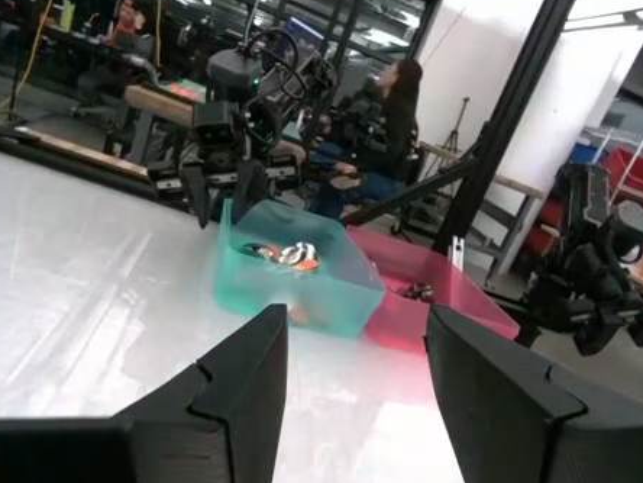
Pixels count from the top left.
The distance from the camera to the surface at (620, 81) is 4442mm.
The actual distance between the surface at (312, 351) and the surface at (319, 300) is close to 56mm.
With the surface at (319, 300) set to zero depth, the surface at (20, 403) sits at -219mm.
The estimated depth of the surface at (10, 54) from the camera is 4121mm.
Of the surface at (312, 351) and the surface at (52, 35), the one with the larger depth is the surface at (52, 35).
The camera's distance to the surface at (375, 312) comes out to 539mm.
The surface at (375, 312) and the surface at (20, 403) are 356mm apart.
